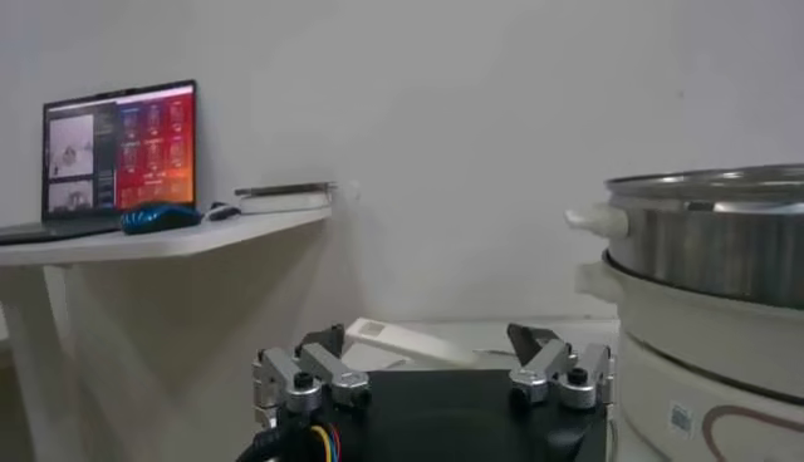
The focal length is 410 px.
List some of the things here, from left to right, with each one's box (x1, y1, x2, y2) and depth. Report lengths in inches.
laptop: [0, 80, 196, 245]; 33.4 in
blue computer mouse: [121, 202, 202, 235]; 19.9 in
white power strip: [345, 318, 479, 368]; 17.8 in
white electric steamer pot: [567, 164, 804, 461]; 10.7 in

